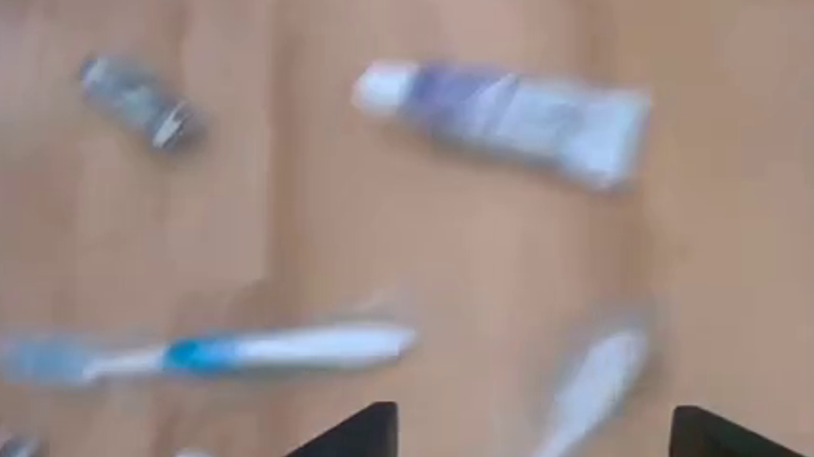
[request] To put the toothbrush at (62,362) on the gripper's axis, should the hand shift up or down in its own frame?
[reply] down
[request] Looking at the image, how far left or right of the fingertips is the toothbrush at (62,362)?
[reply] 17.9 cm to the left
